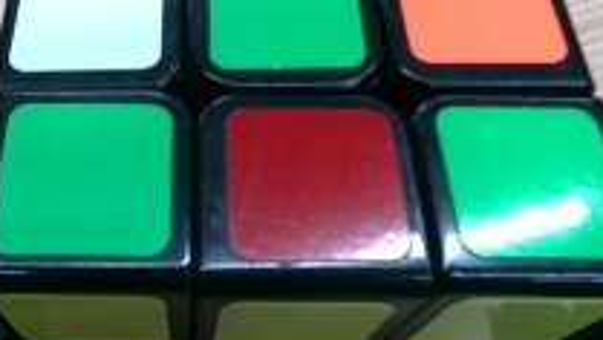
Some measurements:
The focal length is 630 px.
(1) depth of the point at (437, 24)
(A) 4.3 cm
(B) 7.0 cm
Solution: (B) 7.0 cm
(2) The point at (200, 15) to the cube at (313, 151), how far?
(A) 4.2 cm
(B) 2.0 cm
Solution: (B) 2.0 cm
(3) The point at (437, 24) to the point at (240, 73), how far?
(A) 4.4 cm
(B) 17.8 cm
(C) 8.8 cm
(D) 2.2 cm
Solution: (D) 2.2 cm
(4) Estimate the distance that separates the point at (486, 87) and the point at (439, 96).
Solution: 0.5 cm
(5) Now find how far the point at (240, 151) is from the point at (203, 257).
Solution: 1.1 cm
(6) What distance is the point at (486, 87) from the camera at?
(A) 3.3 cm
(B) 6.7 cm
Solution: (B) 6.7 cm
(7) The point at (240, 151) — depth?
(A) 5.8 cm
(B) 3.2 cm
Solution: (A) 5.8 cm
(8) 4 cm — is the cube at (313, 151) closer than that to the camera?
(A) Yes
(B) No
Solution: (B) No
